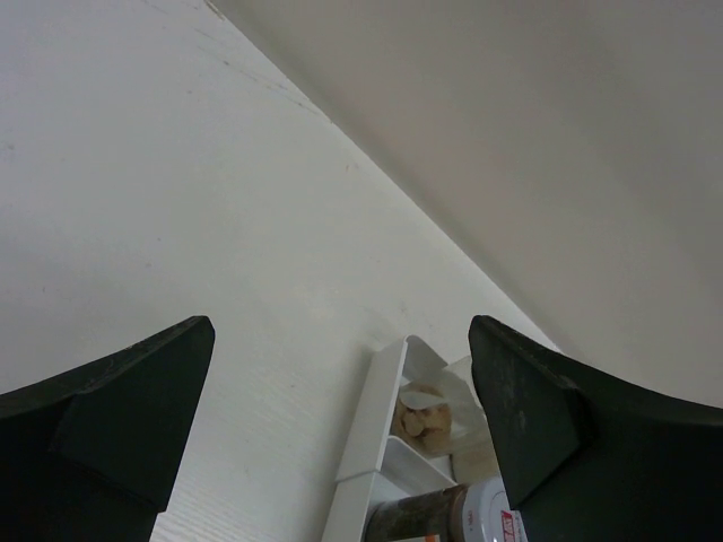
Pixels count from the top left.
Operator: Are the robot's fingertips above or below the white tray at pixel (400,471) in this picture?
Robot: above
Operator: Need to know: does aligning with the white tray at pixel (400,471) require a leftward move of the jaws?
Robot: nope
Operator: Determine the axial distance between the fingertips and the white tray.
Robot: 1.5 cm
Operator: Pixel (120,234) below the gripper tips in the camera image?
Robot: nope
